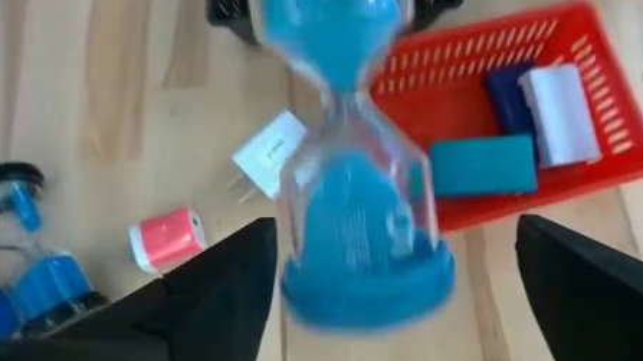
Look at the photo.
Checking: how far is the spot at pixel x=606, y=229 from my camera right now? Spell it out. Eleven inches.
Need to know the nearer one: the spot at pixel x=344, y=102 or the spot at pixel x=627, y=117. The spot at pixel x=344, y=102.
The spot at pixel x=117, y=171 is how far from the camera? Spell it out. Thirteen inches.
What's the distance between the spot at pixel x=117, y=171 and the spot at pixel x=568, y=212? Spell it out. Twelve inches.
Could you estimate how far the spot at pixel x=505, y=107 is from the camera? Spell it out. Twelve inches.
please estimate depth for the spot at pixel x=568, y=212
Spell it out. Twelve inches.
